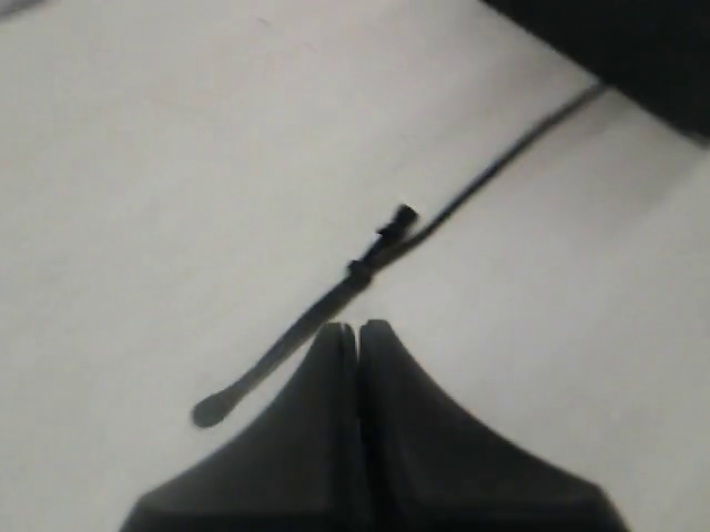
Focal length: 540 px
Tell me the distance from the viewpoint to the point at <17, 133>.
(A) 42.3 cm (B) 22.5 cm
(A) 42.3 cm

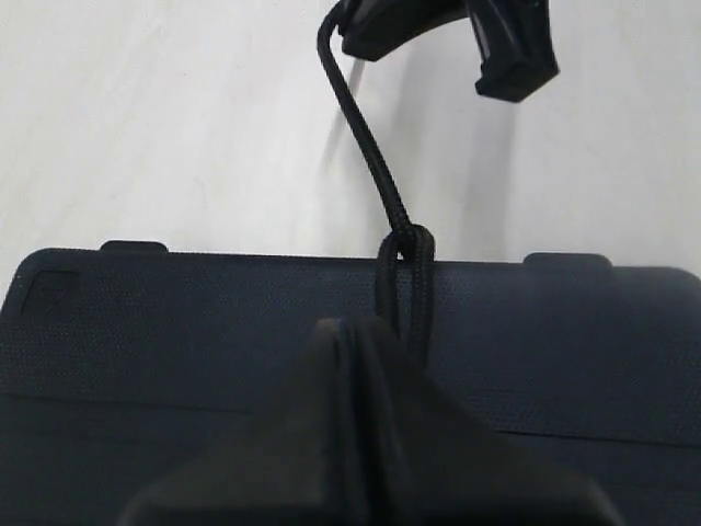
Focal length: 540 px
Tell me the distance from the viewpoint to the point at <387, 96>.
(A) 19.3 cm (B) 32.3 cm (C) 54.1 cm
(B) 32.3 cm

